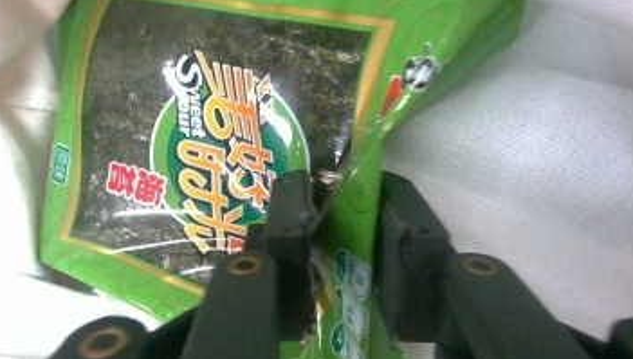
> Find out if the glossy green seaweed snack packet at (213, 128) is farther than 9 inches from the camera
a) No
b) Yes
a
> Find out if the point at (518, 136) is farther than 5 inches from the camera
a) Yes
b) No
b
> Find out if the point at (448, 253) is farther than 6 inches from the camera
a) No
b) Yes
a
> Find out if the point at (82, 148) is farther than 3.2 inches from the camera
a) No
b) Yes
b
> Find out if the point at (246, 210) is farther than 1.9 inches from the camera
a) No
b) Yes
b
> Find out if the point at (65, 128) is farther than 10 inches from the camera
a) No
b) Yes
a
> Depth of the point at (457, 101) from the viewer?
a) 2.4 inches
b) 0.8 inches
c) 4.2 inches
d) 1.4 inches
c
> Is the point at (554, 94) less than 8 inches away from where the picture was taken?
a) No
b) Yes
b
